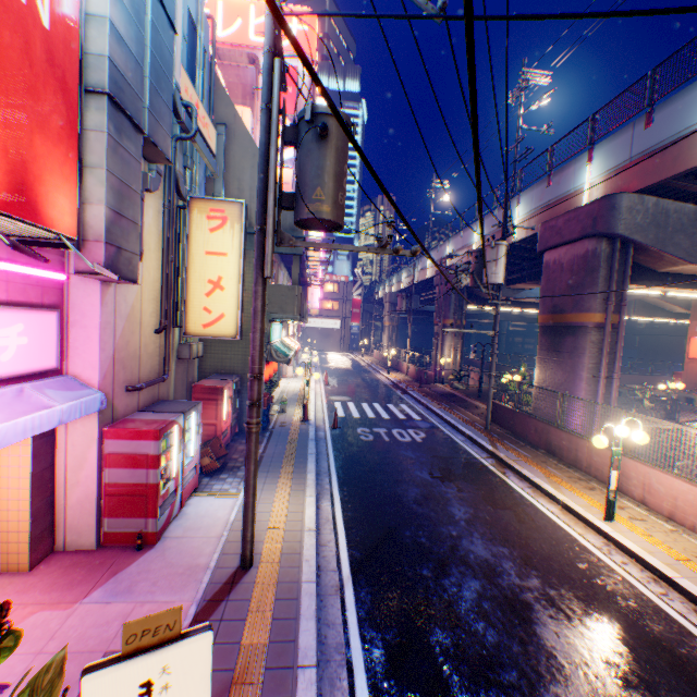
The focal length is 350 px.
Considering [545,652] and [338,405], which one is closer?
[545,652]

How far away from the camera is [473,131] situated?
2.21 m

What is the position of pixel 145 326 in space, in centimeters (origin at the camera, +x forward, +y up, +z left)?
(721, 46, 420)

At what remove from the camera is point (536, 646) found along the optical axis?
4.82 m

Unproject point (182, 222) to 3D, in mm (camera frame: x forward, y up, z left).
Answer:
(8844, 3192, 4215)

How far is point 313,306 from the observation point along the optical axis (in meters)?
35.6

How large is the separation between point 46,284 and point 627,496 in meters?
13.4

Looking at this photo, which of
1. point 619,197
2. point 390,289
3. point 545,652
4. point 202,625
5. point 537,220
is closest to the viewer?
point 202,625

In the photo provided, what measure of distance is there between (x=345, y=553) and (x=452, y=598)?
6.46 feet

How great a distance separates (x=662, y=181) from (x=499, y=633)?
544 inches

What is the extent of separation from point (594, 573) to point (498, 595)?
2.17 meters

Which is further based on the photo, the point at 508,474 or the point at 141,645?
the point at 508,474

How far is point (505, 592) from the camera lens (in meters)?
5.79

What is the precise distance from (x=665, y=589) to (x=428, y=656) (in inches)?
186

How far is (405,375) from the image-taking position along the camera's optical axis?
102 feet

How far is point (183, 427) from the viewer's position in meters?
7.09

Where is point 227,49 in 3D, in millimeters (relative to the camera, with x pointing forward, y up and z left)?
(31578, 27088, 11003)

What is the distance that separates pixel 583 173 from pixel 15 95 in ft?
58.1

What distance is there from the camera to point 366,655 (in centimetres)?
454

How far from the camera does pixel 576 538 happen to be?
7.52 meters

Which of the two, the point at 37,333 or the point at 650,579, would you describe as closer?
the point at 37,333

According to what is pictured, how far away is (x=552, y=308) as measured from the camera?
583 inches

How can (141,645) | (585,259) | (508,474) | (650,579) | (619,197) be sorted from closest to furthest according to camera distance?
(141,645) < (650,579) < (508,474) < (619,197) < (585,259)
